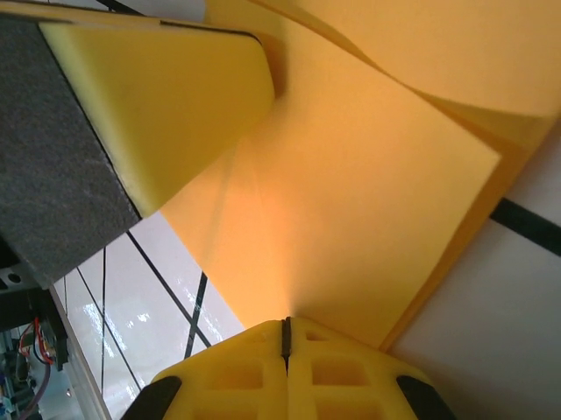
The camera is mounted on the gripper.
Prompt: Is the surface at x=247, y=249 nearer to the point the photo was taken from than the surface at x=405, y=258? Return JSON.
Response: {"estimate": false}

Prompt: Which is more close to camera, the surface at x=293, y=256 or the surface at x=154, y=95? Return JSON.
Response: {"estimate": "surface at x=154, y=95"}

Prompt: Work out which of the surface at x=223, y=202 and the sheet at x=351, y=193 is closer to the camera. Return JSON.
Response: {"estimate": "sheet at x=351, y=193"}

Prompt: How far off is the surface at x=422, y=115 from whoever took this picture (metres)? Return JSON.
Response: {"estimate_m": 0.061}

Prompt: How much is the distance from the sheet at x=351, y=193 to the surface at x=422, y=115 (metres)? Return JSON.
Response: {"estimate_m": 0.022}

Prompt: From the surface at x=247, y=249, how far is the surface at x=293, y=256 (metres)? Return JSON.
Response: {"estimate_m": 0.019}

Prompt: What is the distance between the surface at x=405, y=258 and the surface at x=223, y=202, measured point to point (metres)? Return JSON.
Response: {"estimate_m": 0.061}

